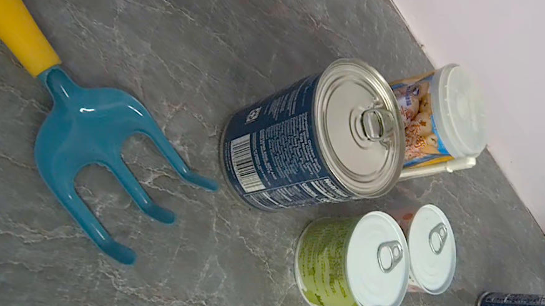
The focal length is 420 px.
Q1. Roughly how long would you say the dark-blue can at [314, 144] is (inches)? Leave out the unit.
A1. 5.2

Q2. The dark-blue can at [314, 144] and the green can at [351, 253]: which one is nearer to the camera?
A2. dark-blue can

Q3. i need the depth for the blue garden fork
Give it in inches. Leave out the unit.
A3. 9.9

